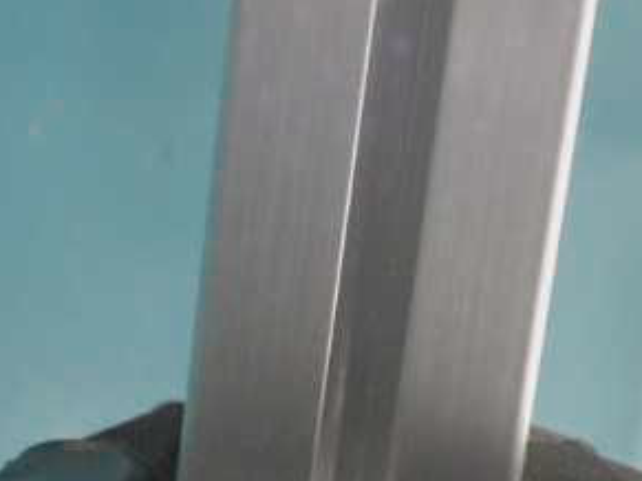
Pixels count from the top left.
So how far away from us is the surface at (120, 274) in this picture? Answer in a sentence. The distance between the lens and the surface at (120, 274) is 45.3 cm.
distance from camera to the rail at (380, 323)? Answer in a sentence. The image puts the rail at (380, 323) at a depth of 12.0 cm.
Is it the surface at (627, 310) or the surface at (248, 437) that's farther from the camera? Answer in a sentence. Between the surface at (248, 437) and the surface at (627, 310), the one that lies farther from the camera is the surface at (627, 310).
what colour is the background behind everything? light blue-teal
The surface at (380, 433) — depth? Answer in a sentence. Relative to the camera, the surface at (380, 433) sits at a depth of 11.9 cm.
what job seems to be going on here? can't tell, maybe handling a metal bar
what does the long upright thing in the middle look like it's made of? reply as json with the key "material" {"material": "metal"}
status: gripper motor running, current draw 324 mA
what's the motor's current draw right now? 324 mA
